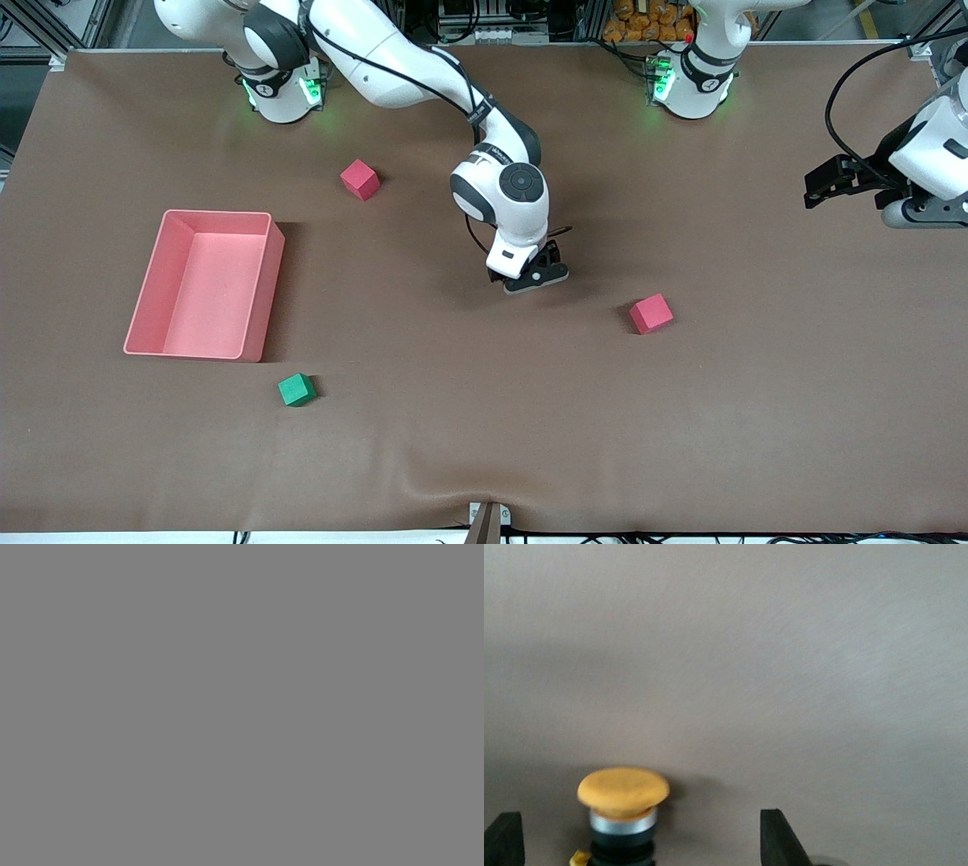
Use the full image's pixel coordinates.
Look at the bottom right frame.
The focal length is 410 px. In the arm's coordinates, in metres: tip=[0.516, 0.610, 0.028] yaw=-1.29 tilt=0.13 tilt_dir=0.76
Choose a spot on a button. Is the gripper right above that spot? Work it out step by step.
Button: pixel (623, 836)
Spot straight below the gripper: (644, 811)
Error right in the picture ~ -0.009 m
Error up in the picture ~ -0.010 m
Picture right, in the arm's axes = (cos(yaw), sin(yaw)) = (cos(-1.29), sin(-1.29)) = (0.277, -0.961)
Picture up, in the arm's axes = (-sin(yaw), cos(yaw)) = (0.961, 0.277)
Move = error right * picture right + error up * picture up = -0.009 * (0.277, -0.961) + (-0.010) * (0.961, 0.277) = (-0.012, 0.006) m
Target = tip + move = (0.516, 0.610) + (-0.012, 0.006) = (0.504, 0.616) m
Length of the move = sqrt((-0.012)**2 + 0.006**2) = 0.013 m
Lined up (within 0.02 m)? 0.013 < 0.02, so yes
